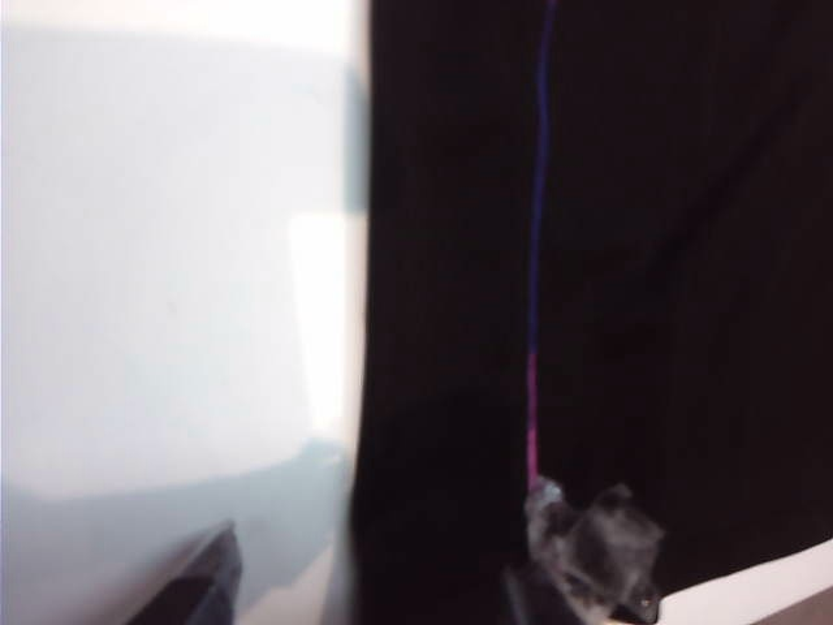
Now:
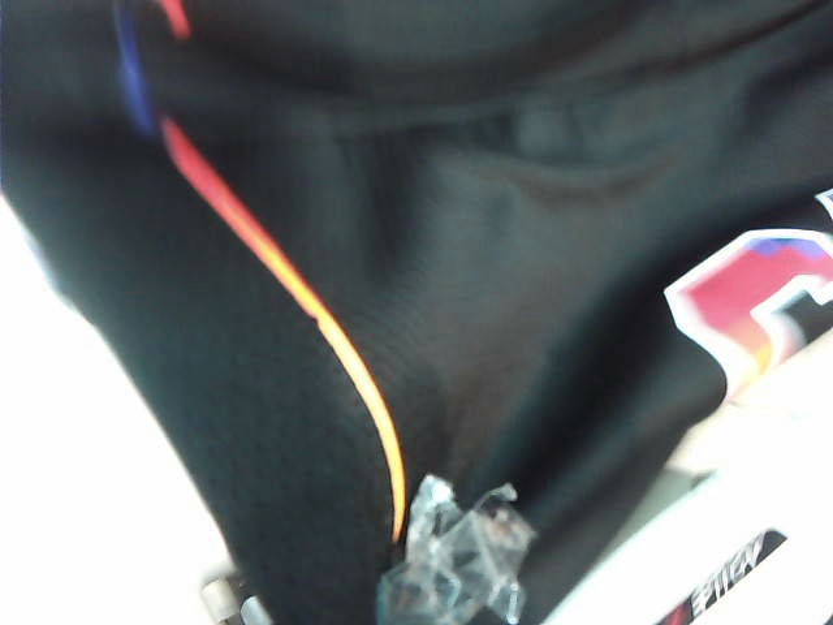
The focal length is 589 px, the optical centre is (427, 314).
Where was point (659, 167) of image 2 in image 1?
out of view
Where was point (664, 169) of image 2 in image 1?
out of view
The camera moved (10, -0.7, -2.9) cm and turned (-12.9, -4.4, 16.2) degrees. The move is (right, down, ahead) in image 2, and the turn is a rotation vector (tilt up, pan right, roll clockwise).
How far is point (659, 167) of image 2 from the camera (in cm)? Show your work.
In image 1: out of view, so can't triangulate
Depth by eye: about 23.8 cm
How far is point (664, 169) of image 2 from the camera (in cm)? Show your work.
In image 1: out of view, so can't triangulate
Depth by eye: about 23.9 cm
